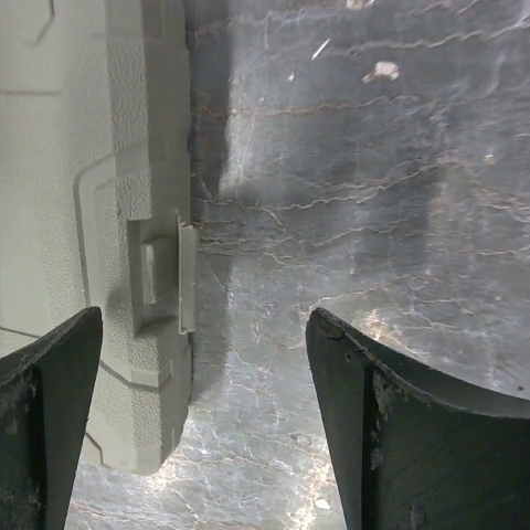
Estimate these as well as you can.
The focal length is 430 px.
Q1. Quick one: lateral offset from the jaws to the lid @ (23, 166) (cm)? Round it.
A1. Left: 6 centimetres.

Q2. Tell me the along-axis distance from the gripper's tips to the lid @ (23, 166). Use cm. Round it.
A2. 4 centimetres.

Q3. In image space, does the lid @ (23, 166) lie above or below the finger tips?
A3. Above.

